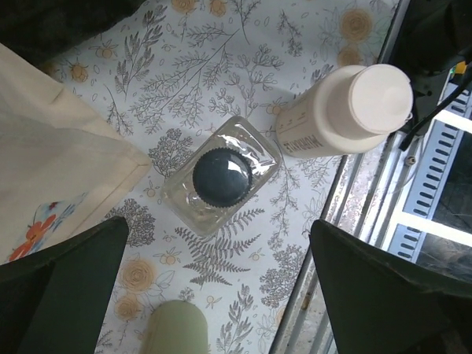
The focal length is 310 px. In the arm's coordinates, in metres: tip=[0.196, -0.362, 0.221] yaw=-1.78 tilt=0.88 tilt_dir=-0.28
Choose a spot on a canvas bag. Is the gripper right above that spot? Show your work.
Canvas bag: pixel (51, 167)
Going straight down, the gripper lands at: (209, 216)
Offset right in the picture ≈ -0.099 m
Offset up in the picture ≈ 0.029 m
Picture right, in the arm's axes = (cos(yaw), sin(yaw)) = (cos(-1.78), sin(-1.78)) = (-0.208, -0.978)
Picture up, in the arm's axes = (-sin(yaw), cos(yaw)) = (0.978, -0.208)
Move = offset right × picture right + offset up × picture up = -0.099 × (-0.208, -0.978) + 0.029 × (0.978, -0.208) = (0.049, 0.091) m
New position = tip + move = (0.196, -0.362) + (0.049, 0.091) = (0.245, -0.271) m
Distance to move = √(0.049² + 0.091²) = 0.103 m
Lined up (within 0.02 m)? 0.103 ≥ 0.02, so no
